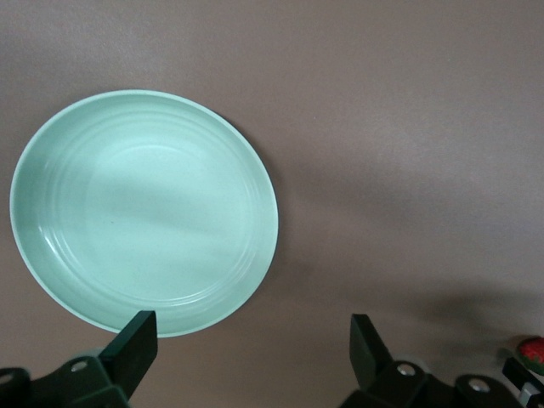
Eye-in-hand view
**Question:** If only the right half of the picture were blacked out, would the mint-green plate at x=144, y=208 be mostly blacked out too? Format: JSON
**Answer:** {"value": "no"}

**Question:** To bring the small red strawberry at x=529, y=350 and the gripper together by moving only the small red strawberry at x=529, y=350, which way should it go in the camera view: left or right? Format: JSON
**Answer:** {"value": "left"}

**Question:** Would packing the small red strawberry at x=529, y=350 away shrink the tally of items right of the gripper in the camera's view? Format: JSON
**Answer:** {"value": "yes"}

**Question:** If an object sitting exactly at the photo's centre swapped places with the mint-green plate at x=144, y=208, which way would that object move, left or right? Format: JSON
**Answer:** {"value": "left"}

